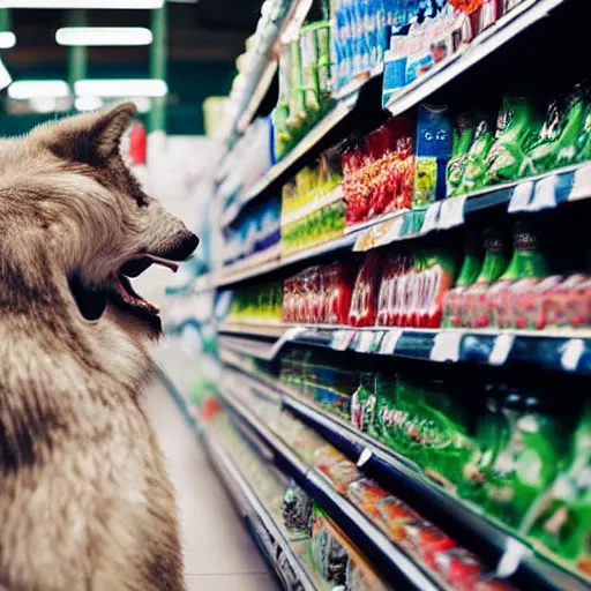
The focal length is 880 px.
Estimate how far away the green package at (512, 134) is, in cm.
188.3
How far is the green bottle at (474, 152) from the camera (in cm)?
203.9
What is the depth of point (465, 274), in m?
2.03
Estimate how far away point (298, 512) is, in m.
3.63
